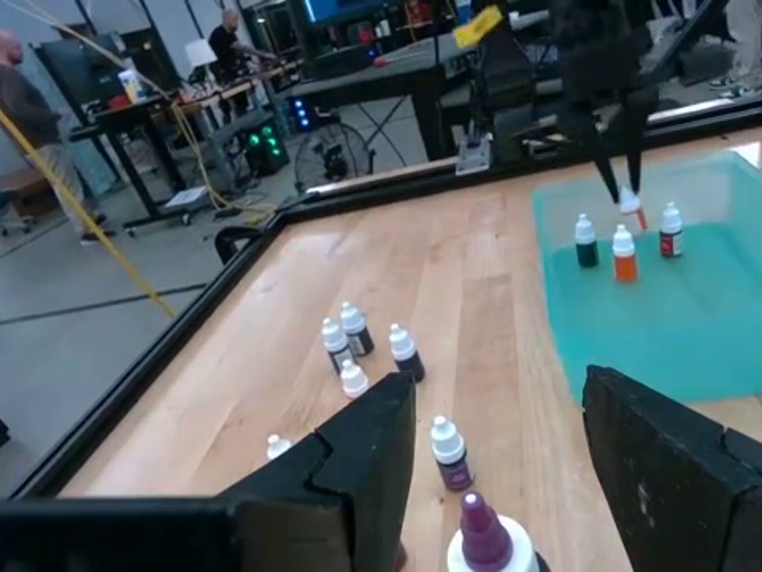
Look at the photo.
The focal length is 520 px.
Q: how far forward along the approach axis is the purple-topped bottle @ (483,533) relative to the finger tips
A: 0.6 in
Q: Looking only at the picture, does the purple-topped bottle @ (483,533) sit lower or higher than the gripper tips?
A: lower
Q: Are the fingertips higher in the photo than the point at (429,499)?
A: yes
